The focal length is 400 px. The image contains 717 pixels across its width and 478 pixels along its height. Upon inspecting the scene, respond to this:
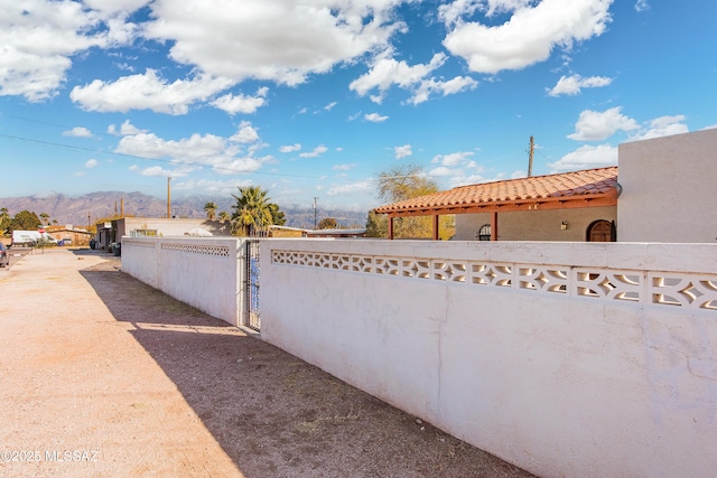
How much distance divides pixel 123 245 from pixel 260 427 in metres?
19.6

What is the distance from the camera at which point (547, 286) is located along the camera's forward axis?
9.24 ft

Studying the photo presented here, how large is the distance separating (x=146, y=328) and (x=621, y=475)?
7746mm

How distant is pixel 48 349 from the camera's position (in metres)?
6.20

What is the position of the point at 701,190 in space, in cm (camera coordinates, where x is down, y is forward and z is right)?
(-93, 762, 659)

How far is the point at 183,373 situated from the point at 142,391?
0.64 m

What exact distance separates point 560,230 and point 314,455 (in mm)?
11143

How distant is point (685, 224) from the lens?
309 inches

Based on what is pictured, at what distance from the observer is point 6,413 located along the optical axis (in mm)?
3939

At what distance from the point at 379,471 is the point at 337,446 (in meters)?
0.49

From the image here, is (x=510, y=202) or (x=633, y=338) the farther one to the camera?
(x=510, y=202)

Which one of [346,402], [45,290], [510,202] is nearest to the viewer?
[346,402]

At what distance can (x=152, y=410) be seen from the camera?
13.3 ft

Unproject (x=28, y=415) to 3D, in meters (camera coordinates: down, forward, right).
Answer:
(1.74, 3.90, -3.24)

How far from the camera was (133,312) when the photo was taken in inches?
364

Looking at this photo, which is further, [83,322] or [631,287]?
[83,322]

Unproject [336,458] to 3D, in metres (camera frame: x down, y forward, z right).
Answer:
(1.78, 3.21, -0.18)

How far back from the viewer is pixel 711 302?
218 cm

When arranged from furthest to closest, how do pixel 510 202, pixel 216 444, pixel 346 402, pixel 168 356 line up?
pixel 510 202, pixel 168 356, pixel 346 402, pixel 216 444

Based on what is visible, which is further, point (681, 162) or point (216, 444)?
point (681, 162)

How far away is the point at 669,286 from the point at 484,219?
12.2 m

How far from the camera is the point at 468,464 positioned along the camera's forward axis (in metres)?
3.06

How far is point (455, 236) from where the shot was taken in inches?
614
